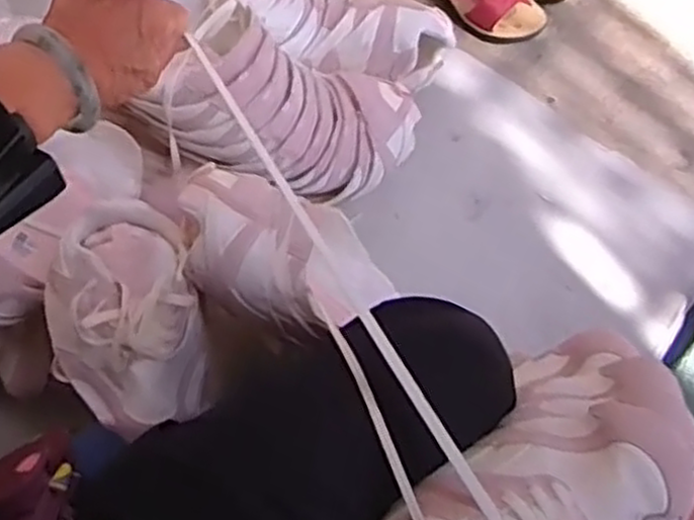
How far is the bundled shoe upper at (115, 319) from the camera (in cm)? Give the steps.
Opposite edges: (107, 200), (140, 435)
True size ≈ 21.5 cm
Size in the image = √((140 − 107)² + (435 − 200)²) = 237 px
Focal length ≈ 780 px
Depth = focal length × true size ÷ size in the image = 780 × 21.5 ÷ 237 = 70.8 cm
